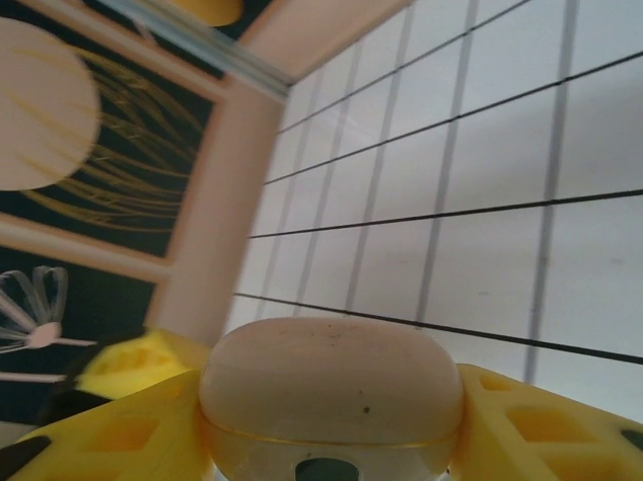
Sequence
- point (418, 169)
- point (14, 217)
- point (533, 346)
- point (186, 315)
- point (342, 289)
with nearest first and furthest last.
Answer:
point (533, 346) → point (418, 169) → point (342, 289) → point (14, 217) → point (186, 315)

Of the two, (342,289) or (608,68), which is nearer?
(608,68)

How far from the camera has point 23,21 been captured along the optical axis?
59.9cm

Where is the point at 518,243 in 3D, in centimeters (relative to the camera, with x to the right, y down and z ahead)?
(14.6, 0.2, 29.5)

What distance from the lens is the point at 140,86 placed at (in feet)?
2.244

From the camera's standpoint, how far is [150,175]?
0.686 meters

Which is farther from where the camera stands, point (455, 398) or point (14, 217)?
point (14, 217)

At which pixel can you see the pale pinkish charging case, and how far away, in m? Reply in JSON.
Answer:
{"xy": [331, 388], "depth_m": 0.069}

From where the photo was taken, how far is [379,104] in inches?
19.67

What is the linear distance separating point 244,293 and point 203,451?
22.72 inches

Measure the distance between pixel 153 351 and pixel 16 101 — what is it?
2.055 ft

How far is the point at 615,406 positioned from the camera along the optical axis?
22.0cm

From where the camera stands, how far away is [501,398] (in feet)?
0.235

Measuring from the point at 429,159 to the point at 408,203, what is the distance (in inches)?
1.88

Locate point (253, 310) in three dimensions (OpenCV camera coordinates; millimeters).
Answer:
(-104, 107, 610)

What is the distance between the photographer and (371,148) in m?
0.487

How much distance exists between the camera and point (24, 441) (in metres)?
0.063

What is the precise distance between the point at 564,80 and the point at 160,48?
25.74 inches
